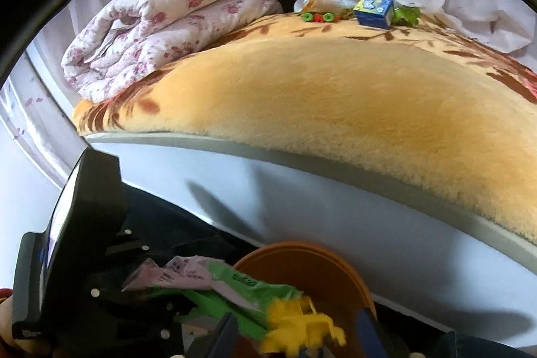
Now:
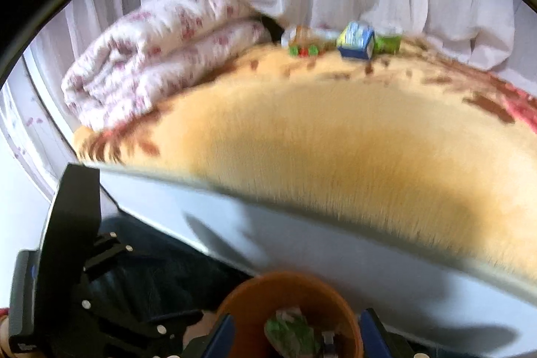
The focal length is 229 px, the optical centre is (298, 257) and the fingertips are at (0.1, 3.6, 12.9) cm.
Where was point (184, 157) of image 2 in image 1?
[187, 109]
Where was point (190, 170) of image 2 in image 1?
[192, 122]
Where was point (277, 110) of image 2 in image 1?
[291, 62]
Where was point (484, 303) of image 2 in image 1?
[501, 287]
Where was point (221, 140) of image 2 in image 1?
[228, 90]
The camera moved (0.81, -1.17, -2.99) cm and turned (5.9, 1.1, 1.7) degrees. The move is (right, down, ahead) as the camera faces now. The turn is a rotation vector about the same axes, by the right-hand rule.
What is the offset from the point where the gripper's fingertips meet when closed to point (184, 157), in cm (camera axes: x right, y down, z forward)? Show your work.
Match in image 1: (187, 109)
Lens distortion: too large to triangulate
Depth ~ 20.7 cm
Right of the camera ~ -12.2 cm
Down from the camera ~ -10.8 cm
From the fingertips = (right, down, depth) - fingertips = (-12.2, -10.8, 20.7) - (0.1, 3.6, 12.9) = (-12.3, -14.4, 7.8) cm
If I closed now, would that point be between the fingertips? no
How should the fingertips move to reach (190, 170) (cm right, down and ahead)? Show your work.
Match in image 1: (192, 122)
Lens distortion: too large to triangulate
Depth ~ 21.3 cm
Right of the camera ~ -11.6 cm
Down from the camera ~ -9.3 cm
From the fingertips = (right, down, depth) - fingertips = (-11.6, -9.3, 21.3) - (0.1, 3.6, 12.9) = (-11.7, -12.9, 8.4) cm
If I closed now, would that point be between the fingertips? no
